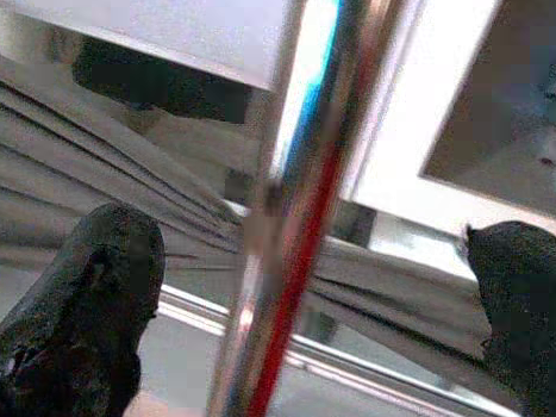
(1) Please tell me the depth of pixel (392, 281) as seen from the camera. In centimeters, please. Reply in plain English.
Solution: Pixel (392, 281) has a depth from the camera of 95.3 cm.
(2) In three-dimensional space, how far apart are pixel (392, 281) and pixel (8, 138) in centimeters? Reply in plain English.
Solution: The 3D distance between pixel (392, 281) and pixel (8, 138) comes to 82.8 cm.
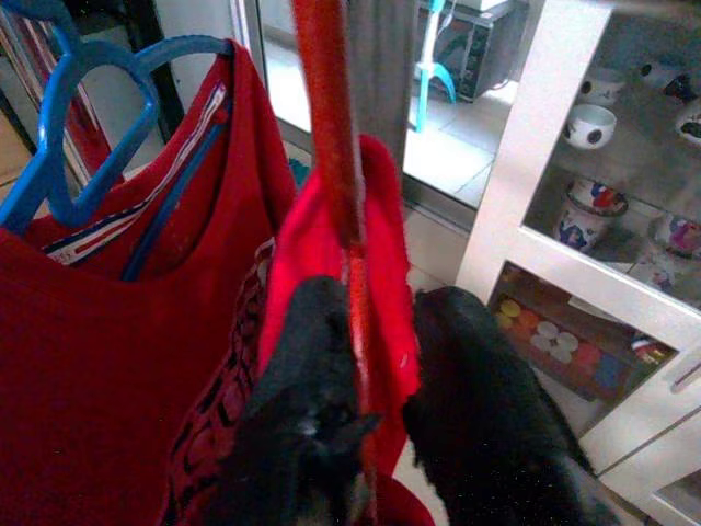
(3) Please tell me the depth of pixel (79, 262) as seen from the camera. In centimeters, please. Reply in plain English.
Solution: Pixel (79, 262) has a depth from the camera of 18.4 cm.
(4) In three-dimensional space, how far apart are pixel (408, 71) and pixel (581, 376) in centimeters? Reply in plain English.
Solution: The 3D distance between pixel (408, 71) and pixel (581, 376) comes to 67.1 cm.
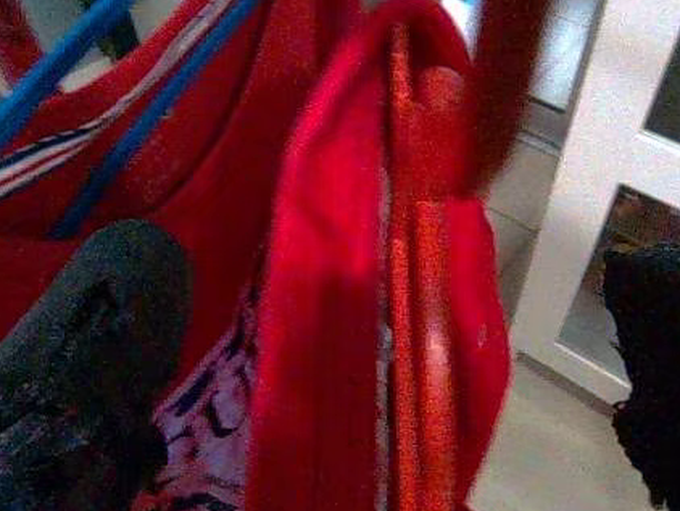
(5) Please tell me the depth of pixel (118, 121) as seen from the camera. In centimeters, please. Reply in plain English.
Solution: Pixel (118, 121) has a depth from the camera of 19.5 cm.
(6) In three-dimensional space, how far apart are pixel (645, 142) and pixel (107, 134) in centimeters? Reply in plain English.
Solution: The 3D distance between pixel (645, 142) and pixel (107, 134) comes to 50.2 cm.
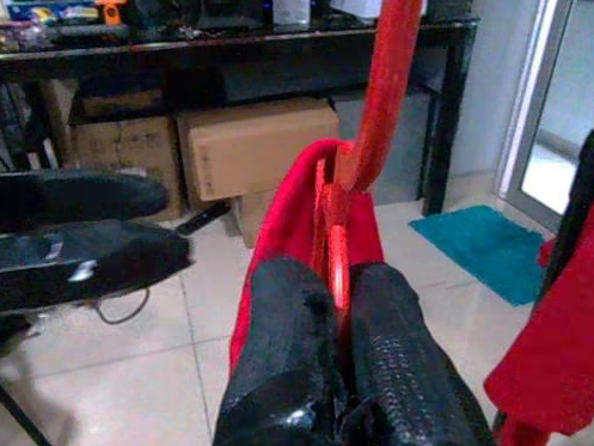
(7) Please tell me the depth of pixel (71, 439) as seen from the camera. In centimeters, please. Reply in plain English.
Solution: Pixel (71, 439) has a depth from the camera of 95.8 cm.
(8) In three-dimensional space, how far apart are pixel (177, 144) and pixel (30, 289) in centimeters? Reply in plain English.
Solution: The 3D distance between pixel (177, 144) and pixel (30, 289) comes to 142.1 cm.
